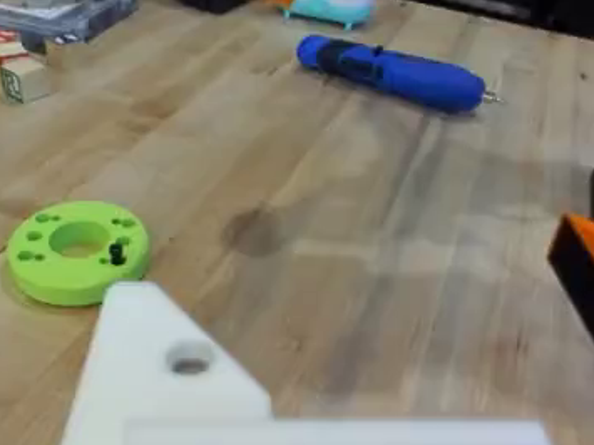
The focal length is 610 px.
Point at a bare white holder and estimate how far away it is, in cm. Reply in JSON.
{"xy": [159, 380], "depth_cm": 12.9}
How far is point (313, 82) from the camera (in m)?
0.670
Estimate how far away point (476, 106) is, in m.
0.654
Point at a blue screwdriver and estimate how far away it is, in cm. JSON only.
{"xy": [392, 74], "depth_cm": 63.7}
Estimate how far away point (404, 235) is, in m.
0.466
